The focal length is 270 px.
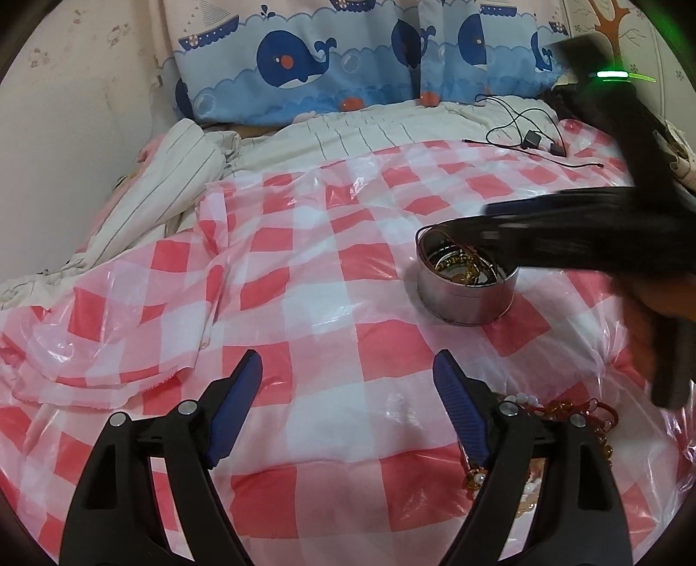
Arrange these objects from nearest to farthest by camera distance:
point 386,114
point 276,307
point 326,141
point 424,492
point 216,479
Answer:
point 424,492 < point 216,479 < point 276,307 < point 326,141 < point 386,114

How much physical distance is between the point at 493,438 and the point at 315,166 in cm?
51.4

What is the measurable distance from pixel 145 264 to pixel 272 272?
0.189 m

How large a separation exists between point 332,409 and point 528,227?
154mm

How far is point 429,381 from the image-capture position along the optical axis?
0.168m

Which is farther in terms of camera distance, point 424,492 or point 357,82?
point 357,82

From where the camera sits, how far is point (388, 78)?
30.08 inches

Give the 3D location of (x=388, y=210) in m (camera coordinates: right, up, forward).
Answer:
(0.060, 0.103, 0.366)

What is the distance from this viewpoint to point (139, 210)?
385mm

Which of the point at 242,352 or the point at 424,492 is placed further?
the point at 242,352

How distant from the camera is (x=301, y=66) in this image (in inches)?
26.37

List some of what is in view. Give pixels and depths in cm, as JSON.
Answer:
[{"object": "whale-print curtain", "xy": [370, 57], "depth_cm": 70.8}, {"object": "round metal tin", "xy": [468, 287], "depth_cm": 18.7}, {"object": "charger", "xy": [530, 139], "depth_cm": 49.7}, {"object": "red-and-white checked plastic sheet", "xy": [304, 270], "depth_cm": 27.2}]

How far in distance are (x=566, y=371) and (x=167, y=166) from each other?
72.9 cm

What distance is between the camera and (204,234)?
1.073ft

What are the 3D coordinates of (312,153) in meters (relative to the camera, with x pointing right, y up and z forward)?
(-0.083, 0.324, 0.611)

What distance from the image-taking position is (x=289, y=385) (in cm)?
18.5

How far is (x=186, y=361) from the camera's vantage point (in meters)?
0.190

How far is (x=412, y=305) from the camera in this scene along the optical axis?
0.238 meters
